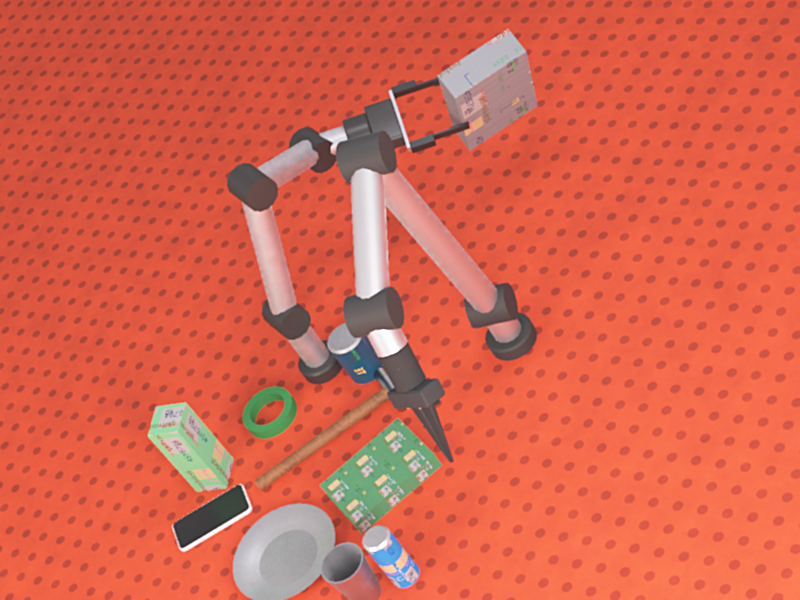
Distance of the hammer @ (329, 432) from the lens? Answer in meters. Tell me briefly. Roughly 4.1 meters from the viewpoint.
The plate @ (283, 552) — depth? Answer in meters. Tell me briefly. 4.0 meters.
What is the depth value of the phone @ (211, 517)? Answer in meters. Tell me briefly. Maybe 4.1 meters.
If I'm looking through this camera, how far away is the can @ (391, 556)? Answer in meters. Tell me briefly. 3.8 meters from the camera.
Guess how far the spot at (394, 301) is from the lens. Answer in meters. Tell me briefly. Estimated at 3.6 meters.
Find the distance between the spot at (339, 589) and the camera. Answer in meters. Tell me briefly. Somewhere near 3.8 meters.
